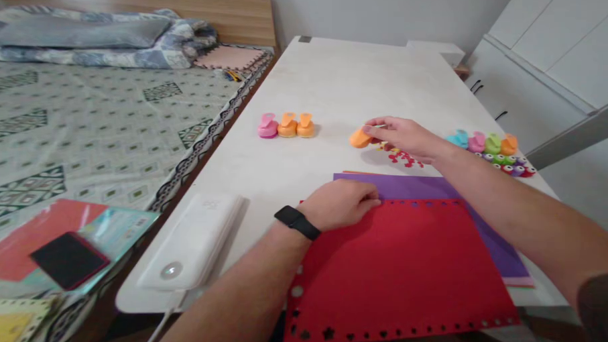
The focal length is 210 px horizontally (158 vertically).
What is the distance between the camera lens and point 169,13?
1310mm

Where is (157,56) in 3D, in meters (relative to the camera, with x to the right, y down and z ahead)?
(-0.774, -0.821, 1.210)

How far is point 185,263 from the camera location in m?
0.334

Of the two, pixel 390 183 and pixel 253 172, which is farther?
pixel 253 172

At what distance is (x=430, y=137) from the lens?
27.4cm

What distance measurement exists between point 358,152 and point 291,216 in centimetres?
24.1

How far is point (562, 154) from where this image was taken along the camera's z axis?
0.754m

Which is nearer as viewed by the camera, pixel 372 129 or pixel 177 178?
pixel 372 129

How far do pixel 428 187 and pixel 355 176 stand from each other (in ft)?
0.482

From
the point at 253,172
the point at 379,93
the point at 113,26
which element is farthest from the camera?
the point at 113,26

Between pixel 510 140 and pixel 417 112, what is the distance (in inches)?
9.55

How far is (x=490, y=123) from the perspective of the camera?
1.547ft

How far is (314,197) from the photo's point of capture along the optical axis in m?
0.308

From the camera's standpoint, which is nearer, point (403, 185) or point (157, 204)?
point (403, 185)

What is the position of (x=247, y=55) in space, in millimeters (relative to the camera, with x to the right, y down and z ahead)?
(-356, -946, 1274)

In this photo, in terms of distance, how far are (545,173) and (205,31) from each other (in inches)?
82.02

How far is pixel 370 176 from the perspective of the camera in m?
0.410

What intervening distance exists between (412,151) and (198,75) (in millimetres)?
1349

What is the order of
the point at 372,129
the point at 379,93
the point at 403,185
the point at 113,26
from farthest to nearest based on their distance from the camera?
1. the point at 113,26
2. the point at 379,93
3. the point at 403,185
4. the point at 372,129

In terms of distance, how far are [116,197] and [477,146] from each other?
1.049 metres

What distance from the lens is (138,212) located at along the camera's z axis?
76.3cm

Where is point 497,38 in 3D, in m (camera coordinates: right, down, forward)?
(1.203, -1.099, 0.912)

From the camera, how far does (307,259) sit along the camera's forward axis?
336mm
